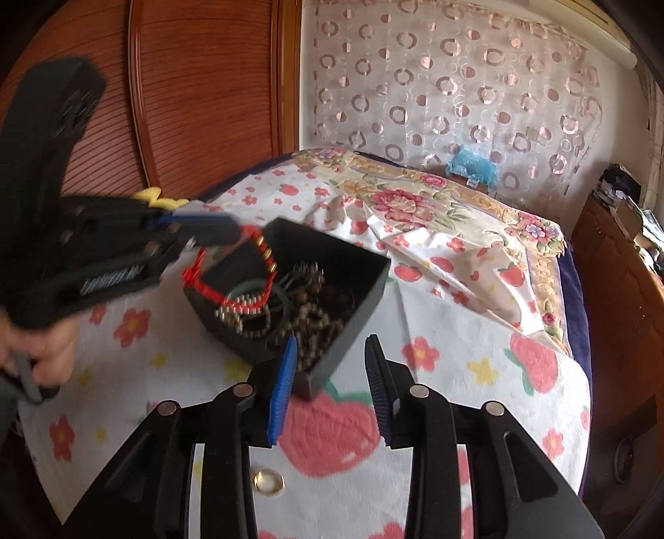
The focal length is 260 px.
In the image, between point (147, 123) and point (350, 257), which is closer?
point (350, 257)

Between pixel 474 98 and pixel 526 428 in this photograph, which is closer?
pixel 526 428

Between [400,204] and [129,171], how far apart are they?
103.5cm

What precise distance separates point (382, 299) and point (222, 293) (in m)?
0.156

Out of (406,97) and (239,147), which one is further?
(406,97)

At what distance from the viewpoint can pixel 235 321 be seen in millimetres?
212

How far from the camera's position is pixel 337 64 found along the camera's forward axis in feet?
4.853

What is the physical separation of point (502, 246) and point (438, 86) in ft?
4.319

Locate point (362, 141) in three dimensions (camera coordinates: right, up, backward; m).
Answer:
(0.253, 1.127, -1.863)

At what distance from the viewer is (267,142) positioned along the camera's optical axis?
1126 millimetres

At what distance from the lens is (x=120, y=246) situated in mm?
81

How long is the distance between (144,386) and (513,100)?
6.938 ft

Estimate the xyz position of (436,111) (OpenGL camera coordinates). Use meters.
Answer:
(0.753, 1.204, -1.423)

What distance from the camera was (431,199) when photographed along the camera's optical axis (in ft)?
3.339

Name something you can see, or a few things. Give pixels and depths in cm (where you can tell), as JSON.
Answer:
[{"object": "wooden wardrobe", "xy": [208, 83], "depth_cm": 67.5}, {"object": "black open box", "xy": [357, 274], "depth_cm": 23.2}, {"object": "red cord bracelet", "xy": [233, 286]}, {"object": "gold ring", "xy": [269, 483]}]

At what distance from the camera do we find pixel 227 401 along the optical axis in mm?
70

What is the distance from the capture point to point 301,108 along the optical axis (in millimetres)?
1875

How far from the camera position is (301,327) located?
0.199 metres
